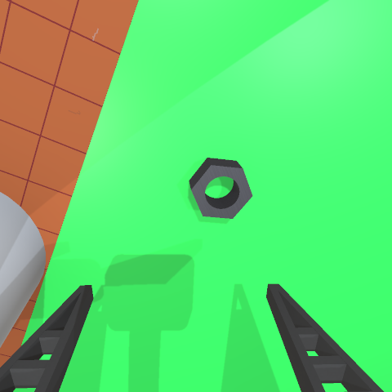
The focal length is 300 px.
Say the depth of the nut @ (226, 202).
150 millimetres
The point at (6, 359) farther than the point at (378, 132) by?
32 millimetres
Depth reading at the point at (348, 17)?
131 millimetres
i need the depth for the point at (192, 331)
190 millimetres
What's the distance from my viewpoint to the point at (85, 186)?
148 millimetres
the camera and the point at (180, 117) less than 270 millimetres apart? Reply YES or NO.
YES
Tell me how far it is between the nut @ (226, 202) and the point at (378, 132).
83 millimetres
